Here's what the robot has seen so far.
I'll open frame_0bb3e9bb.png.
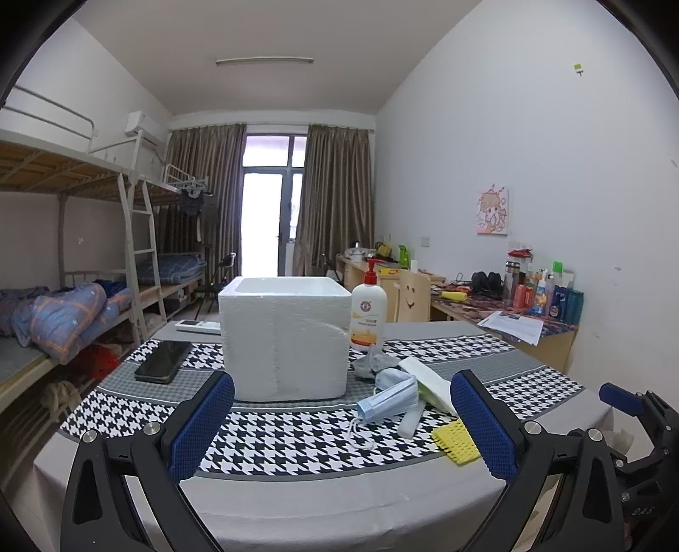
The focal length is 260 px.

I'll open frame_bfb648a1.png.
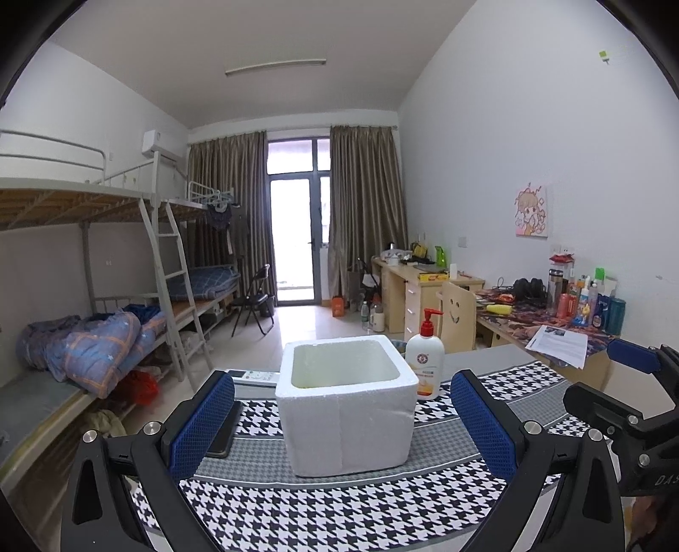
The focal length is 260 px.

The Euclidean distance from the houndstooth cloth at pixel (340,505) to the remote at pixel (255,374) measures 0.39m.
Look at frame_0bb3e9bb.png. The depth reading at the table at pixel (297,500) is 0.19m.
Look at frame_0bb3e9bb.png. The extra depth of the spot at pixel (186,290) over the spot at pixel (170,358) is 2.48m.
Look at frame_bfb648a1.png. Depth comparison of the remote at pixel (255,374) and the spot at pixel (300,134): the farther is the spot at pixel (300,134).
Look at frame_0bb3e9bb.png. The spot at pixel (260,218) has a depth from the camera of 3.69m.
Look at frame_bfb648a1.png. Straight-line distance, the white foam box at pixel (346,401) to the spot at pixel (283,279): 3.76m.
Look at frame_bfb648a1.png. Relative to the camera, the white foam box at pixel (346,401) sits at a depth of 0.29m.
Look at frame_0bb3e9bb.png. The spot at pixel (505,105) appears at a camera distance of 1.05m.
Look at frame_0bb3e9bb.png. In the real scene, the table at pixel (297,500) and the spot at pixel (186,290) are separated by 3.34m, point to point.
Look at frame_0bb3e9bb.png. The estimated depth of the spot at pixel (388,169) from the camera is 3.14m.
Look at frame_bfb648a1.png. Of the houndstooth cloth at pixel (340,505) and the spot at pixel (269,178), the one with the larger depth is the spot at pixel (269,178).
